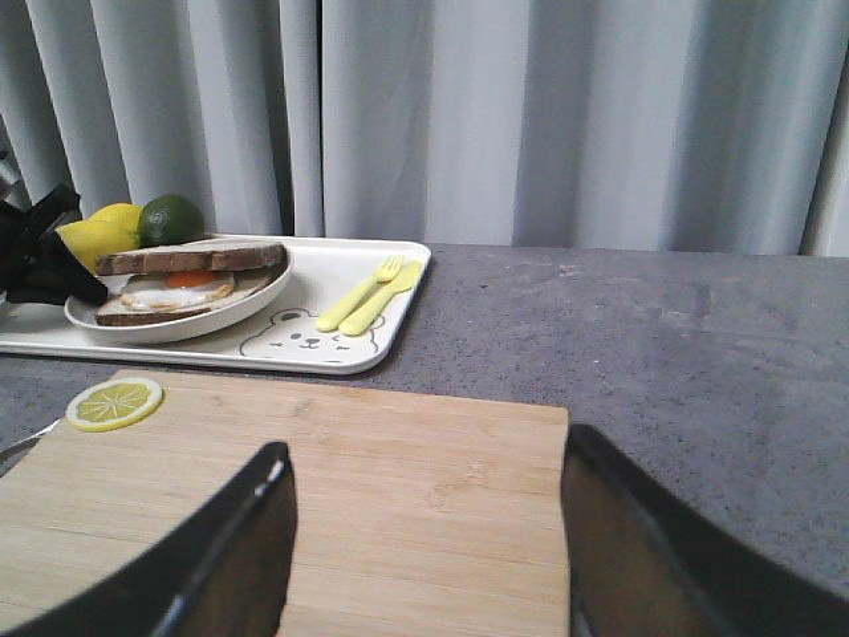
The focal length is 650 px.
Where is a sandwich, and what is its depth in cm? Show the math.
Pixel: (190, 279)
Edges: (117, 290), (285, 266)
Size in the image = √((285 − 117)² + (290 − 266)²) = 170 px
Actual size ≈ 15.1 cm
Distance = focal length × actual size / size in the image = 650 × 15.1 / 170 = 57.7 cm
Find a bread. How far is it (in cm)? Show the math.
Pixel: (234, 255)
Edges: (98, 259), (285, 252)
Size in the image = √((285 − 98)² + (259 − 252)²) = 187 px
Actual size ≈ 16.2 cm
Distance = focal length × actual size / size in the image = 650 × 16.2 / 187 = 56.3 cm
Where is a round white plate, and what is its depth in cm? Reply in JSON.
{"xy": [81, 312], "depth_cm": 57.0}
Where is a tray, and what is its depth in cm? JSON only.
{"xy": [279, 339], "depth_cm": 54.9}
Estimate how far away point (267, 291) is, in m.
0.563
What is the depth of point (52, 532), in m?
0.341
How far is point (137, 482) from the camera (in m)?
0.373
